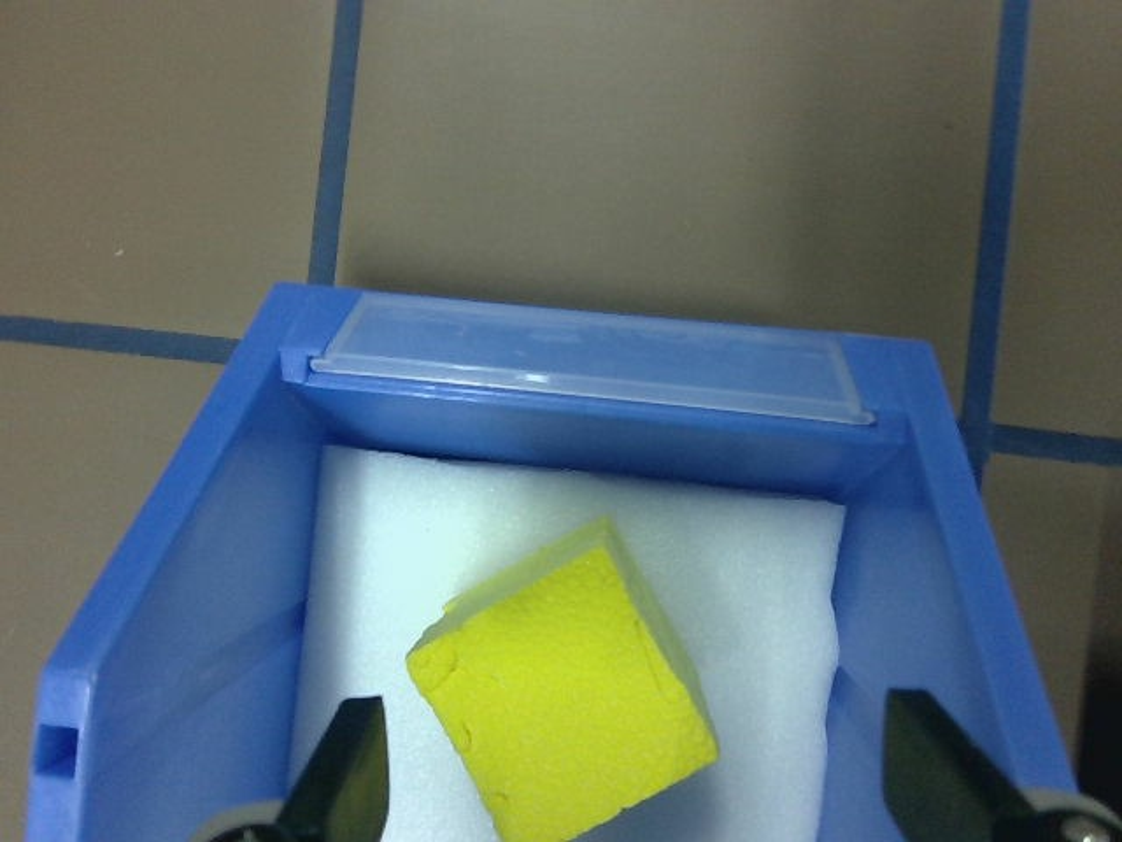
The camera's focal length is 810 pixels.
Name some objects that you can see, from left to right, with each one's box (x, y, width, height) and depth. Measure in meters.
blue plastic bin: [28, 284, 1045, 558]; 0.189 m
white foam pad: [291, 447, 552, 395]; 0.257 m
yellow foam cube: [407, 519, 312, 323]; 0.199 m

